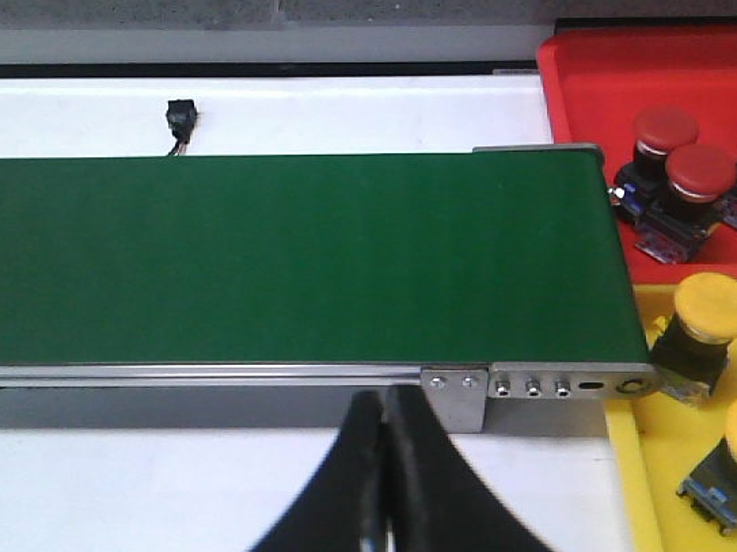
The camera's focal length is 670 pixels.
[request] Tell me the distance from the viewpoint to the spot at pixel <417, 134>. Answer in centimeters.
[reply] Around 52.6 cm.
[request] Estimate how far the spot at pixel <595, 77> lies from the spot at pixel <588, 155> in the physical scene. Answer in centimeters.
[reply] Approximately 17.8 cm.
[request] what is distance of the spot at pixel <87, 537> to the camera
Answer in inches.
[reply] That's 14.0 in.
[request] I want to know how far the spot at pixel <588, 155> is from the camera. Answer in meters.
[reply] 0.402 m or so.
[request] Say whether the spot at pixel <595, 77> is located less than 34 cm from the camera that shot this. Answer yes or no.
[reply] No
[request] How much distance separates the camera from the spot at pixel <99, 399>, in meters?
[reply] 0.397 m, roughly.
